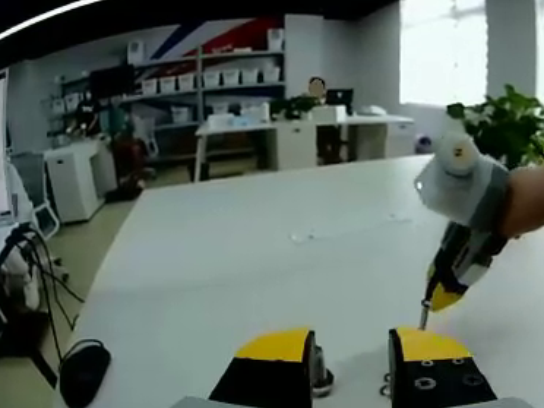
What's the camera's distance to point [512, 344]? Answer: Approximately 0.286 m.
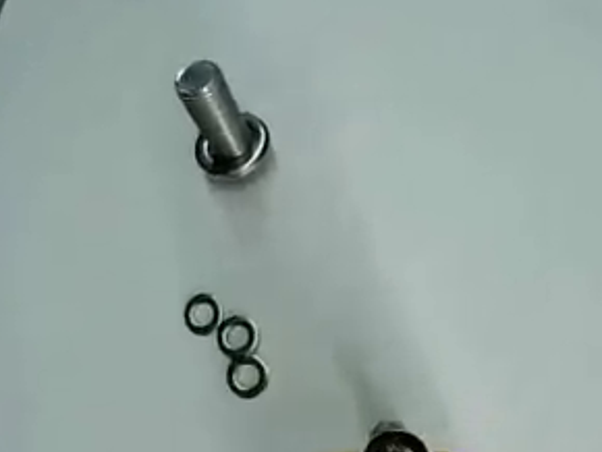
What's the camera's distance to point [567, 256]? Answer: Approximately 0.175 m.
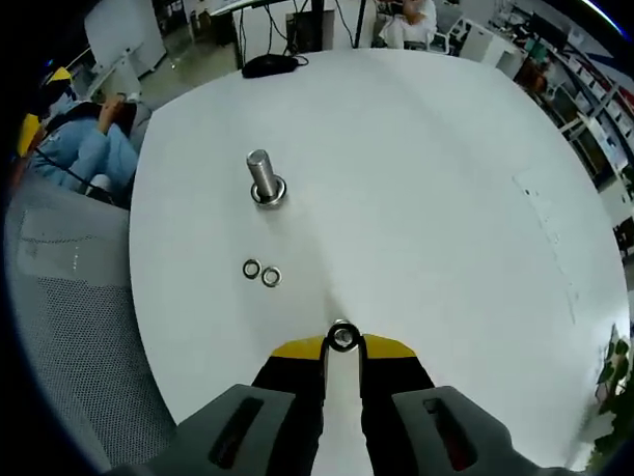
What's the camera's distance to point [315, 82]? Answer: Approximately 0.314 m.
